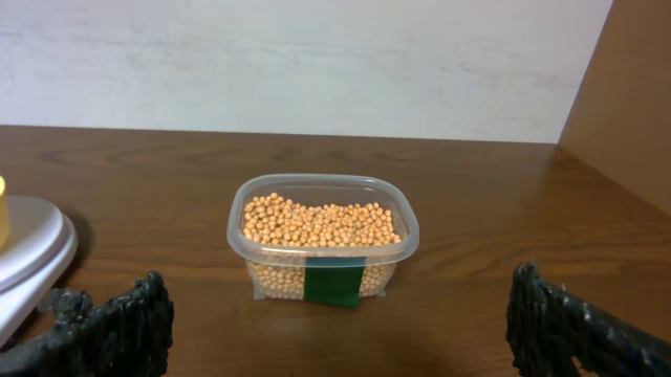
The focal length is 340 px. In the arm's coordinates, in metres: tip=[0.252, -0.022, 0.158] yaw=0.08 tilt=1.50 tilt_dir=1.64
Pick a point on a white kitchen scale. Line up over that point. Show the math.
White kitchen scale: pixel (38, 249)
Spot straight below the gripper: below the picture
Offset right in the picture ≈ -0.235 m
Offset up in the picture ≈ 0.150 m
Picture right, in the arm's axes = (cos(yaw), sin(yaw)) = (cos(0.08), sin(0.08)) = (0.997, 0.080)
Picture up, in the arm's axes = (-sin(yaw), cos(yaw)) = (-0.080, 0.997)
Move = offset right × picture right + offset up × picture up = -0.235 × (0.997, 0.080) + 0.150 × (-0.080, 0.997) = (-0.246, 0.131) m
New position = tip + move = (0.252, -0.022) + (-0.246, 0.131) = (0.006, 0.109) m
Distance to move = √((-0.246)² + 0.131²) = 0.279 m
Lined up to begin with (within 0.02 m)? 0.279 ≥ 0.02, so no
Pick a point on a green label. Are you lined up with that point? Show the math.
Green label: pixel (331, 283)
Spot straight below the gripper: below the picture
Offset right in the picture ≈ 0.007 m
Offset up in the picture ≈ 0.139 m
Picture right, in the arm's axes = (cos(yaw), sin(yaw)) = (cos(0.08), sin(0.08)) = (0.997, 0.080)
Picture up, in the arm's axes = (-sin(yaw), cos(yaw)) = (-0.080, 0.997)
Move = offset right × picture right + offset up × picture up = 0.007 × (0.997, 0.080) + 0.139 × (-0.080, 0.997) = (-0.004, 0.139) m
New position = tip + move = (0.252, -0.022) + (-0.004, 0.139) = (0.248, 0.117) m
Distance to move = √((-0.004)² + 0.139²) = 0.139 m
Lined up (within 0.02 m)? 0.139 ≥ 0.02, so no
